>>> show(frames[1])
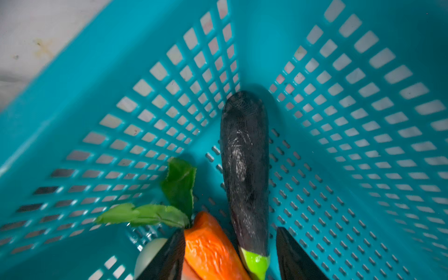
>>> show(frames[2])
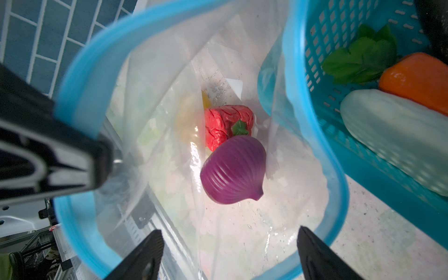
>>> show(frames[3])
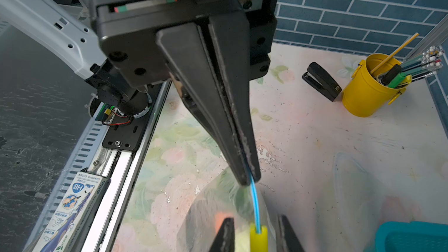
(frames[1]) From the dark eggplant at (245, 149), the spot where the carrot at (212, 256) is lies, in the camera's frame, 2.6 cm left, 7.9 cm down and 0.0 cm forward.
